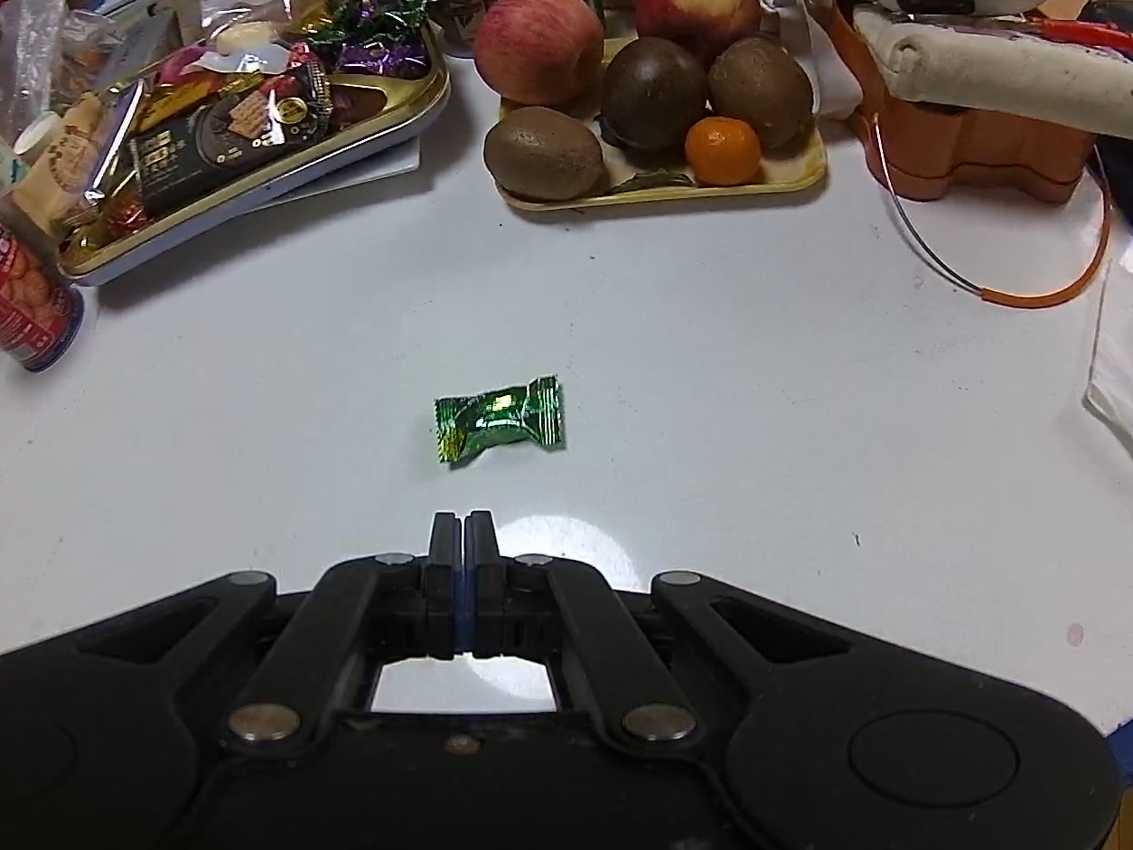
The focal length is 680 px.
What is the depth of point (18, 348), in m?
0.411
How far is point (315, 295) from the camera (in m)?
0.385
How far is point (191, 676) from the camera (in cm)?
6.2
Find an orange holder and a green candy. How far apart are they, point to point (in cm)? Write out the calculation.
Orange holder: at (975, 152), depth: about 27.2 cm
Green candy: at (500, 419), depth: about 29.7 cm
Offset in the image plane: about 29.2 cm
Depth offset = 29.7 - 27.2 = 2.5 cm
Straight-line distance = sqrt(offset in the image plane^2 + depth offset^2) = sqrt(29.2^2 + 2.5^2) = 29.3 cm
